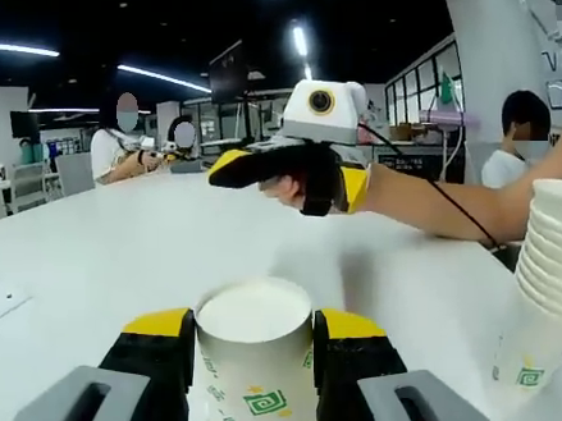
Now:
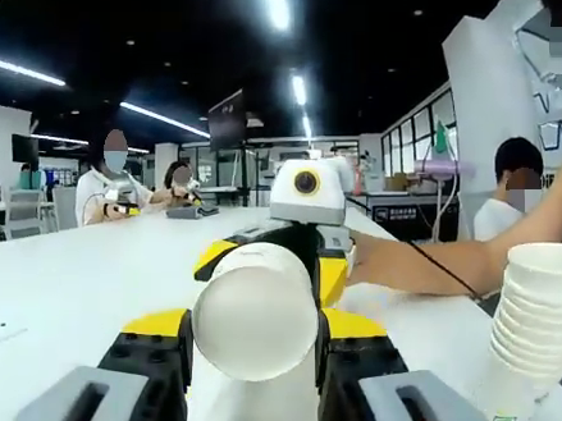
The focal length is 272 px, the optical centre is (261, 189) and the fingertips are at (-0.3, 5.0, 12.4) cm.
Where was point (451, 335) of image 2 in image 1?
[467, 285]
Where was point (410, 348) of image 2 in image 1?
[427, 294]
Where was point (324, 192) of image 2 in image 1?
[338, 112]
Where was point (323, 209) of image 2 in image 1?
[337, 128]
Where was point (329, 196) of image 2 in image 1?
[343, 116]
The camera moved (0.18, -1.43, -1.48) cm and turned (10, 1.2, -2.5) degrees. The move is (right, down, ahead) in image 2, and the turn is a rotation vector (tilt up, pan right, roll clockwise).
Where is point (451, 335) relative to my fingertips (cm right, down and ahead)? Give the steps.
In image 1: (467, 285)
Lens distortion: too large to triangulate
Estimated depth ~ 22.1 cm
Right of the camera ~ 21.8 cm
Down from the camera ~ 16.8 cm
From the fingertips = (right, down, depth) - fingertips = (21.8, 16.8, 22.1) - (-0.3, 5.0, 12.4) = (22.1, 11.8, 9.7) cm
If I closed now, would that point be between the fingertips? no
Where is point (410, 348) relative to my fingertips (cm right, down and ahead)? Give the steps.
In image 1: (427, 294)
Lens distortion: too large to triangulate
Estimated depth ~ 22.1 cm
Right of the camera ~ 15.8 cm
Down from the camera ~ 17.0 cm
From the fingertips = (right, down, depth) - fingertips = (15.8, 17.0, 22.1) - (-0.3, 5.0, 12.4) = (16.1, 12.0, 9.7) cm
If I closed now, would that point be between the fingertips? no
